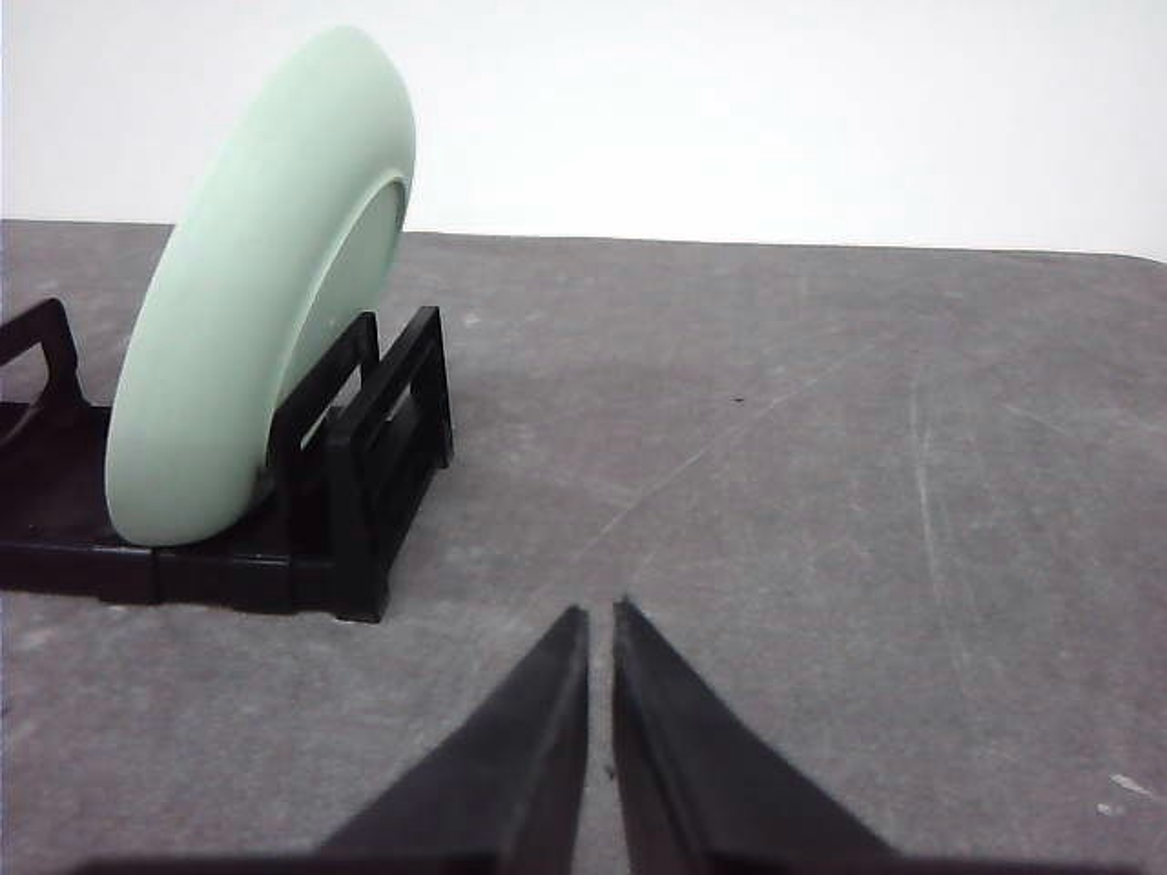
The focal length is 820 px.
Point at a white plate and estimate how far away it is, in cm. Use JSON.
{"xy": [281, 247], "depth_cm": 22.6}
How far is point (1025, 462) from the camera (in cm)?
39.8
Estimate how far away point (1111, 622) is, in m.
0.304
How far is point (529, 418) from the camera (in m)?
0.428
